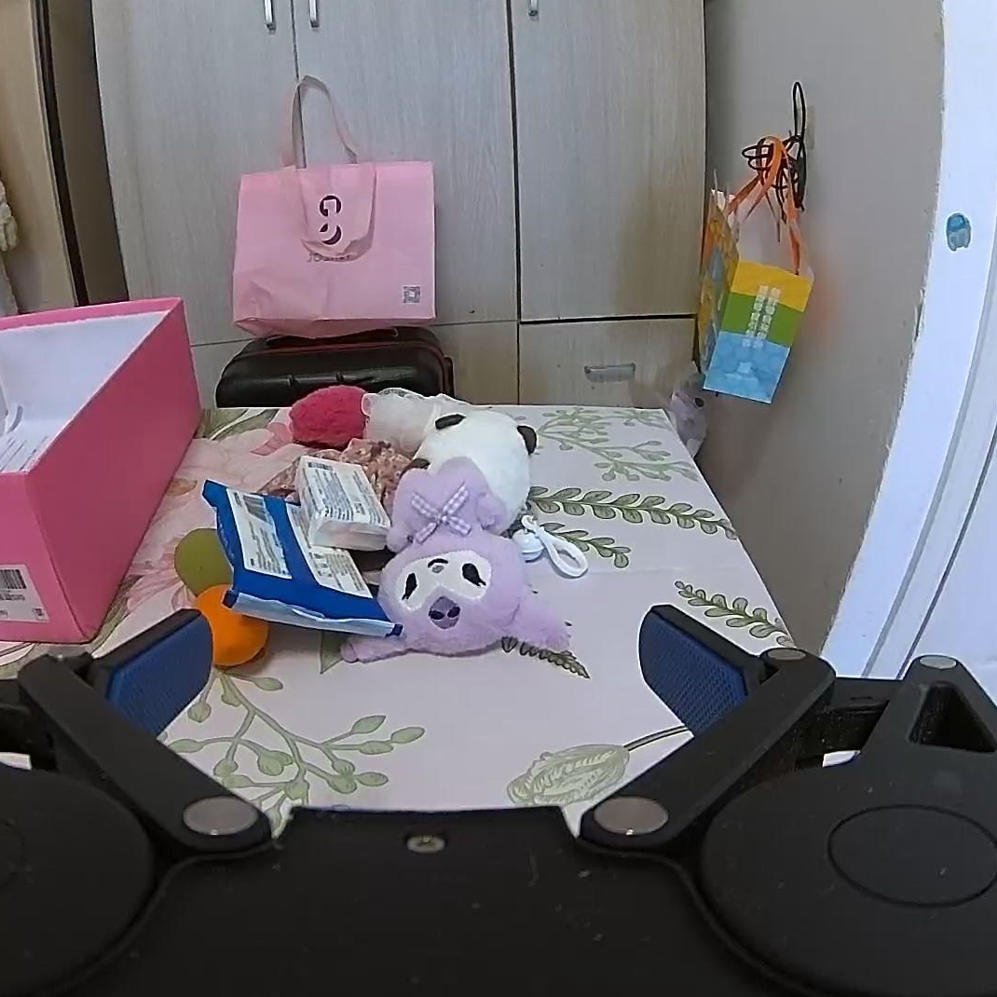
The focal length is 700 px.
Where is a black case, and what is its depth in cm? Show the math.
Pixel: (275, 373)
Edge pixels: (222, 375), (450, 358)
Size in pixels = √((450 − 222)² + (375 − 358)²) = 229 px
Physical size ≈ 36.1 cm
Depth = focal length × physical size / size in pixels = 700 × 36.1 / 229 = 110.3 cm
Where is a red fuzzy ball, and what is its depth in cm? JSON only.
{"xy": [327, 418], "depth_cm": 51.8}
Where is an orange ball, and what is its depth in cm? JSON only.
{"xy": [239, 637], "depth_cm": 31.1}
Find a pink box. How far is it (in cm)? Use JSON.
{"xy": [6, 477], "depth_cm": 28.6}
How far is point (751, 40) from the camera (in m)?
0.87
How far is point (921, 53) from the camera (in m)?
0.46
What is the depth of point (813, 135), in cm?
73.0
